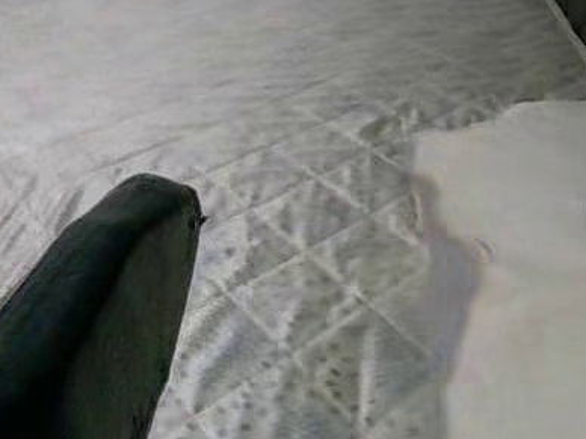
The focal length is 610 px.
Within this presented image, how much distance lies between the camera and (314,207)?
70.0 centimetres

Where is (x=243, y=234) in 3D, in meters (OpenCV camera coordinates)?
(-0.052, 0.015, 0.676)

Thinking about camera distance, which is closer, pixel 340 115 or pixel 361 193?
pixel 361 193

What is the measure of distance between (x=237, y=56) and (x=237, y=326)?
1.802 feet

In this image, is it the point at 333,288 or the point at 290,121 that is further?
the point at 290,121

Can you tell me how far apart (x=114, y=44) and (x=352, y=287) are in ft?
2.246

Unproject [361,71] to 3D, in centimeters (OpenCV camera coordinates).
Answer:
(10.6, -22.8, 92.8)

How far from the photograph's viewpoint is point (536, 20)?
1020 mm

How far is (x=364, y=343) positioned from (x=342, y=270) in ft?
0.296

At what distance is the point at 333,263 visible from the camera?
633 mm

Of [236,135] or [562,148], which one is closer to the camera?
[562,148]

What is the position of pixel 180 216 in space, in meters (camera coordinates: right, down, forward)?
(-0.017, -0.001, 0.095)

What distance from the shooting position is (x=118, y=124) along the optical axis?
86.2 centimetres

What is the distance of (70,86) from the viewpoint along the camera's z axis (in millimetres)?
955

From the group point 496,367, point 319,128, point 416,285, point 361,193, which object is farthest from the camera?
point 319,128

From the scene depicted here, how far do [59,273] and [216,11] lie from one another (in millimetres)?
1147

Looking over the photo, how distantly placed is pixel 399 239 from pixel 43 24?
83.8 centimetres

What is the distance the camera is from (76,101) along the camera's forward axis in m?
0.918

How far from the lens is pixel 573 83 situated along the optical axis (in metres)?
0.857

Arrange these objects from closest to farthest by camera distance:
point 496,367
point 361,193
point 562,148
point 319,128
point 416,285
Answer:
point 496,367 → point 562,148 → point 416,285 → point 361,193 → point 319,128

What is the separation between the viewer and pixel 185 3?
1177mm

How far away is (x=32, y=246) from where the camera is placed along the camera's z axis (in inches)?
27.07

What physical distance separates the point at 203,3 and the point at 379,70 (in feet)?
1.421
